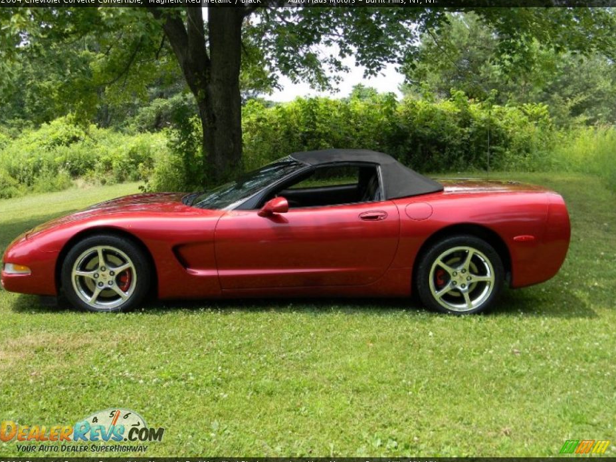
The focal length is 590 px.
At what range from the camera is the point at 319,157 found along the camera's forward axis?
5169mm

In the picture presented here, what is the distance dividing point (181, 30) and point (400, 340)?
8.39 m

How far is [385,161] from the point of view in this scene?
512 centimetres

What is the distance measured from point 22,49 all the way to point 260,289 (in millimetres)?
7156

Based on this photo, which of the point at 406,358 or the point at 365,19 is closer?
the point at 406,358

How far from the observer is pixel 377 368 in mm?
3652

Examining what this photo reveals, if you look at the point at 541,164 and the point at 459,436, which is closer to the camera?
the point at 459,436

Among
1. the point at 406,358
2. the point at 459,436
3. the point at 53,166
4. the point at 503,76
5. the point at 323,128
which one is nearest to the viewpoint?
the point at 459,436

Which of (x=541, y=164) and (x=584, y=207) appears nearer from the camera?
(x=584, y=207)

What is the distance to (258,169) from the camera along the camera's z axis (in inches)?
221

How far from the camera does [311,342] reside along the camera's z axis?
4120mm

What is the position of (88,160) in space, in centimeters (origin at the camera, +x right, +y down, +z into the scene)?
(-761, -244, 2043)

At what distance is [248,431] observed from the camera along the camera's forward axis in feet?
9.62

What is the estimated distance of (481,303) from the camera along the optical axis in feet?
15.5

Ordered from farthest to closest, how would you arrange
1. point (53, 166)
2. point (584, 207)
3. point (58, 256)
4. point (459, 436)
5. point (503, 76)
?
point (53, 166)
point (503, 76)
point (584, 207)
point (58, 256)
point (459, 436)

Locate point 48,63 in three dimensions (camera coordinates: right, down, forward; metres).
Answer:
(-4.59, -2.96, 10.40)

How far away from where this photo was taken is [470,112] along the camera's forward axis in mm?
15782

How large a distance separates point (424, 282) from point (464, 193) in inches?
33.1

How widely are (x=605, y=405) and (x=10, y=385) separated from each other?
3.35 m

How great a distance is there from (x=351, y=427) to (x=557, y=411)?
112cm

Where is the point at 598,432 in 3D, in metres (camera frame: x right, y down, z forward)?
(1.45, 1.00, 2.93)

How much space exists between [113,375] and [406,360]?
5.99 ft

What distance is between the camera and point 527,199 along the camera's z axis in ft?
15.8
